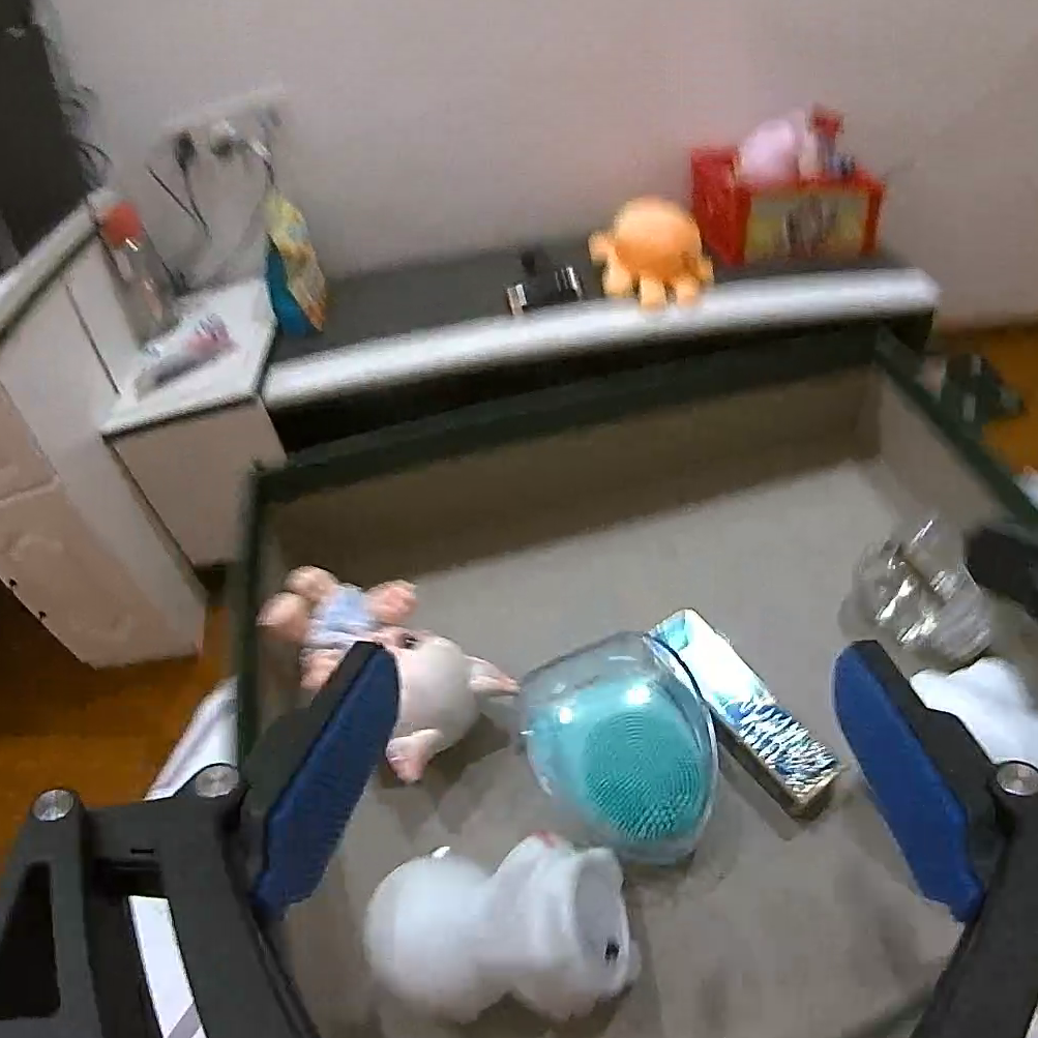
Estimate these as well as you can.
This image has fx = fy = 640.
Which is nearer to us in this shot, the blue flat packet or the orange octopus? blue flat packet
Can you see whether the red crate or the dark-rimmed box is farther from the camera? red crate
From this vantage point, how far off is the white plush toy in inches? Just the number. 4.6
Estimate the orange octopus's real width, not how big it looks in the image. Use inches. Just the number. 7.0
